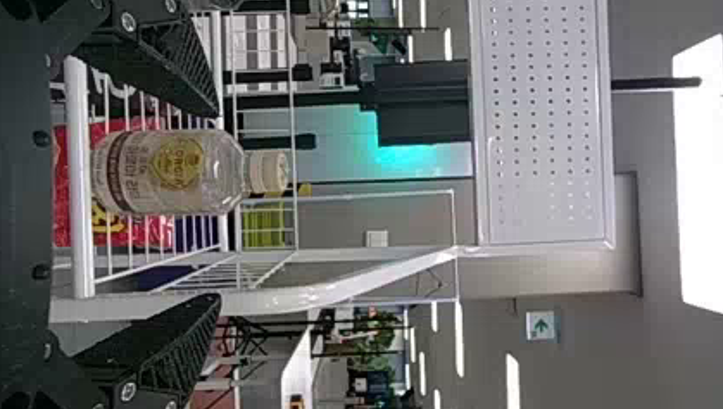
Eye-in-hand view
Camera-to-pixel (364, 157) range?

216 centimetres

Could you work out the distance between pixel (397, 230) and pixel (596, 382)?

172 centimetres

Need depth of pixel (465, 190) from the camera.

215 centimetres

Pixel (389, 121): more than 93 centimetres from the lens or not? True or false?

true

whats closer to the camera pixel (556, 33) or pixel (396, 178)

pixel (556, 33)

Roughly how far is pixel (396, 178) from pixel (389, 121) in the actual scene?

69 centimetres

